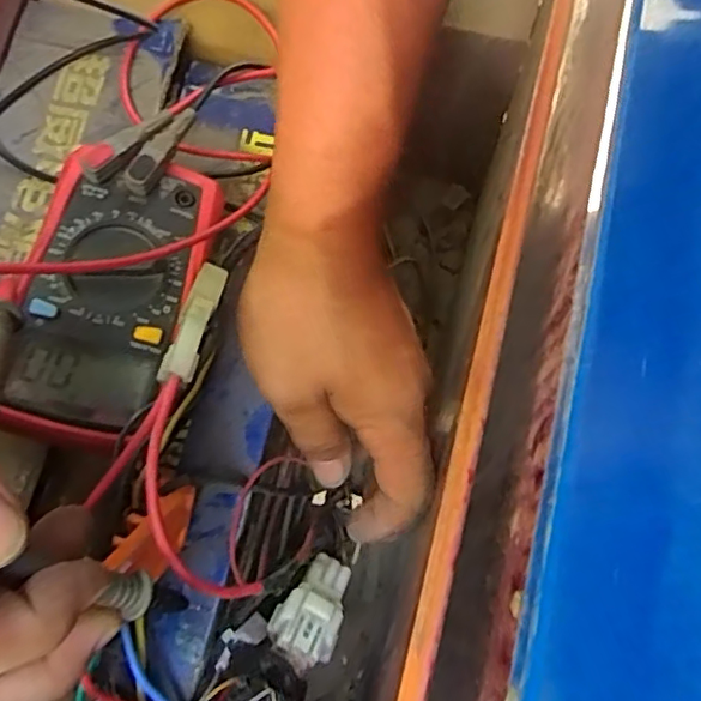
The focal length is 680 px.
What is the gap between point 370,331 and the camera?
10.70 inches

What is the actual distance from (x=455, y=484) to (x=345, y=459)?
12.4 cm

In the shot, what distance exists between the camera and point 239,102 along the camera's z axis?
1.173ft

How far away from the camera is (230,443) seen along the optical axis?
1.020 ft

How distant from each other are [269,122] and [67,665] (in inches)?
10.52

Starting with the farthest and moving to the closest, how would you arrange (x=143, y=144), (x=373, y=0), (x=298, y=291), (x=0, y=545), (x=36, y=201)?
(x=36, y=201)
(x=143, y=144)
(x=298, y=291)
(x=373, y=0)
(x=0, y=545)

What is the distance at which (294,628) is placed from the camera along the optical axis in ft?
0.93

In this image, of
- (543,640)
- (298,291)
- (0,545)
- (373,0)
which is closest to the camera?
(543,640)

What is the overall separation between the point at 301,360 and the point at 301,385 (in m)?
0.01

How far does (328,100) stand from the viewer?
24.9cm

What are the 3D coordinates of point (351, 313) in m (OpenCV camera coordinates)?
(0.000, -0.015, 0.267)

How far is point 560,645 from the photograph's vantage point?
0.13 meters

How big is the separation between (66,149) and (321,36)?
0.552 ft

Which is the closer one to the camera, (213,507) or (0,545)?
(0,545)

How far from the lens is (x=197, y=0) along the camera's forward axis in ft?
1.14

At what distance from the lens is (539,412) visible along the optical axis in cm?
20.3

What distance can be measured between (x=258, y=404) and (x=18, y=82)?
0.21 m

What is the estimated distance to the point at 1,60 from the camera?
1.169 ft

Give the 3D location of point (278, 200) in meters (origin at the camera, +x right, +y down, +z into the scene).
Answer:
(-0.028, -0.059, 0.267)

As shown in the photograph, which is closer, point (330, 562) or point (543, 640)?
point (543, 640)

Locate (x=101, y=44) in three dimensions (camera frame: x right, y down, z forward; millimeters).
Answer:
(-129, -158, 352)

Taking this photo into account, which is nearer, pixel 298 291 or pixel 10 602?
pixel 10 602

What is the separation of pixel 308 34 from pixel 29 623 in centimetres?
21.0
